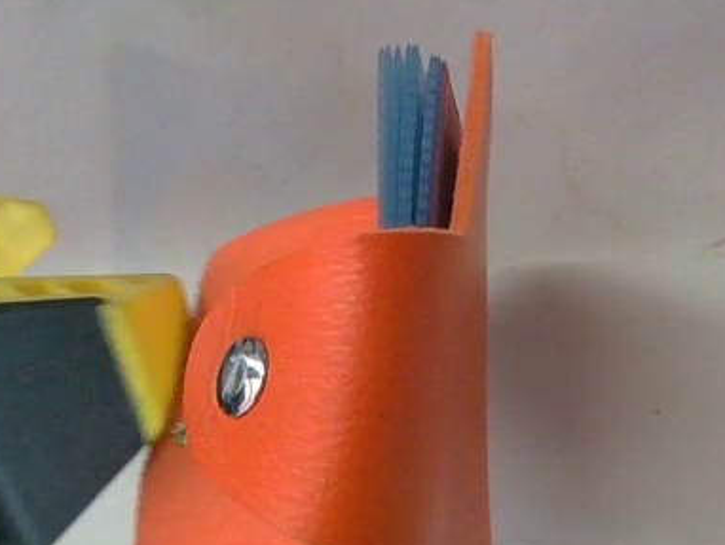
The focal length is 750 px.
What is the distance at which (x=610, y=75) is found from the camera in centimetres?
17.0

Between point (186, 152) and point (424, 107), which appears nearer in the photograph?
point (424, 107)

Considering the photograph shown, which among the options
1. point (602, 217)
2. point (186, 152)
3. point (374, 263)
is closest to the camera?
point (374, 263)

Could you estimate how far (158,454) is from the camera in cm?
16.8

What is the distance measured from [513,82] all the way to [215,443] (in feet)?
0.435

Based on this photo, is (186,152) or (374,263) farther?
(186,152)

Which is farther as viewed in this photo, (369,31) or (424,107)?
(369,31)

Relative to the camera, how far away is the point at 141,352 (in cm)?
16.2

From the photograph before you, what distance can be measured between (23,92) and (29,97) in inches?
0.52

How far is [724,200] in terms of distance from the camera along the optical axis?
0.148m

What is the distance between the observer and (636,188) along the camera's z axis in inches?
6.43

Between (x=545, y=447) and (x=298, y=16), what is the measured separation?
176 mm

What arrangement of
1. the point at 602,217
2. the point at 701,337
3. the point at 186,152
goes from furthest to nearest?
the point at 186,152
the point at 602,217
the point at 701,337

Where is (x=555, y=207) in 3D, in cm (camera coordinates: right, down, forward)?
(4.7, -1.5, 18.1)

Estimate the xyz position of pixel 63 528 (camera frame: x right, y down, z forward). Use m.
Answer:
(-0.064, 0.055, 0.157)

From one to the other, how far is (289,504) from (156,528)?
9.1cm

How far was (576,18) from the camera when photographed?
7.03 inches

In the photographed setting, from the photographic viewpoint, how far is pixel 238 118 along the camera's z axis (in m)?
0.307

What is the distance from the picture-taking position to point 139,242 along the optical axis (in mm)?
387

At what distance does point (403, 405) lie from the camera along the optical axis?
84 millimetres

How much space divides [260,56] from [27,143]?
1.088 ft

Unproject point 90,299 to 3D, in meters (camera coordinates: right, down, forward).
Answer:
(-0.056, 0.006, 0.157)

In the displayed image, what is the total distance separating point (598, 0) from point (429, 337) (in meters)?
0.120
